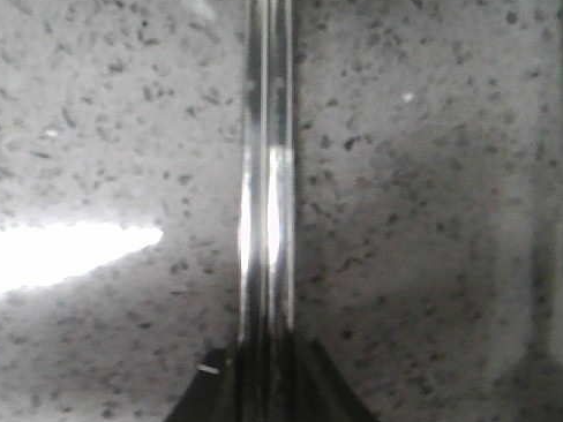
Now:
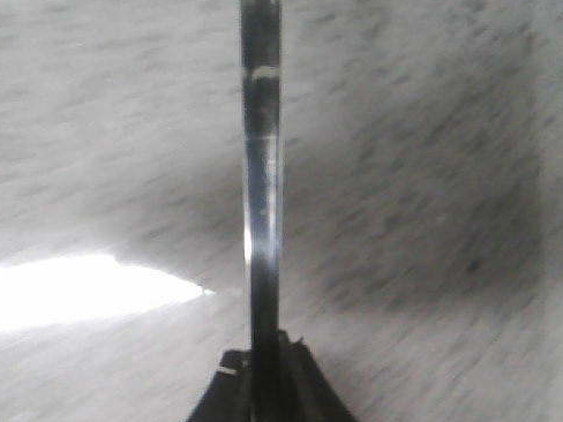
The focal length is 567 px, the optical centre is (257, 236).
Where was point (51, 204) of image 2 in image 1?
[182, 115]
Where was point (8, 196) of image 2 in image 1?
[123, 94]
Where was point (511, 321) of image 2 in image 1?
out of view
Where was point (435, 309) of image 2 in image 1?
out of view
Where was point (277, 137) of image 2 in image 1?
moved
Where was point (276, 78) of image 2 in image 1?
moved
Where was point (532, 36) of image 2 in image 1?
out of view
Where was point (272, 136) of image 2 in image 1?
moved
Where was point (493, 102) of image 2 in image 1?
out of view
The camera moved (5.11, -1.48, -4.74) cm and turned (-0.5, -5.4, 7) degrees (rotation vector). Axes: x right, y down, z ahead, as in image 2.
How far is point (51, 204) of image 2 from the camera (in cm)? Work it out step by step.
In image 1: (182, 115)
Lens distortion: small
With the camera's turn undone = (182, 115) rotated by (0.5, 5.4, -7) degrees = (221, 118)
Disparity in x = 221 - 51 = 170 px
Pixels from centre = 221 - 257 = -36 px
Depth = (focal length · move right - pixels from centre · move ahead) / disparity = (567 · 5.11 - (-36) · (-4.74)) / 170 = (2897.37 - 170.64) / 170 = 2726.73 / 170 = 16.0 cm
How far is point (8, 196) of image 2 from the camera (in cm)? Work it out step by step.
In image 1: (123, 94)
Lens distortion: small
With the camera's turn undone = (123, 94) rotated by (0.5, 5.4, -7) degrees = (162, 105)
Disparity in x = 162 - 8 = 154 px
Pixels from centre = 162 - 257 = -95 px
Depth = (focal length · move right - pixels from centre · move ahead) / disparity = (567 · 5.11 - (-95) · (-4.74)) / 154 = (2897.37 - 450.3) / 154 = 2447.07 / 154 = 15.9 cm
